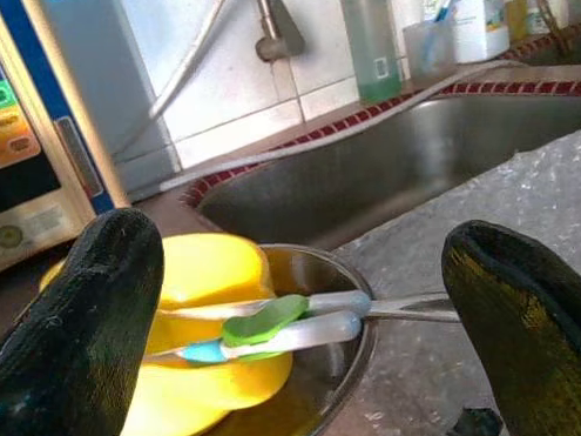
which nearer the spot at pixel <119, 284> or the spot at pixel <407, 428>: spot at pixel <119, 284>
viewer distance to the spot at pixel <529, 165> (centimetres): 28.4
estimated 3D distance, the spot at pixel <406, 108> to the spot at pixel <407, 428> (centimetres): 54.3
